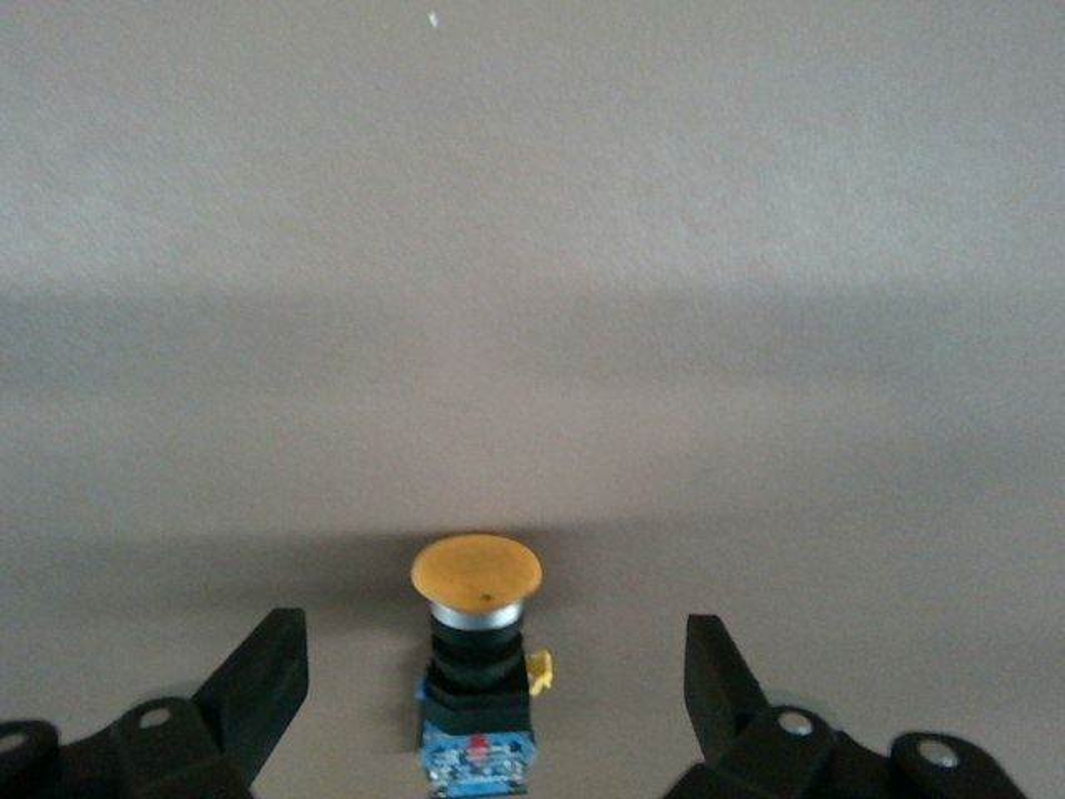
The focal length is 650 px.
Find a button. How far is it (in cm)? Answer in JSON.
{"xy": [476, 658], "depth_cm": 19.1}
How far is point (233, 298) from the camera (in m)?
0.189
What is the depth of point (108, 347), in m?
0.187
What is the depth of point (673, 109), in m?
0.193
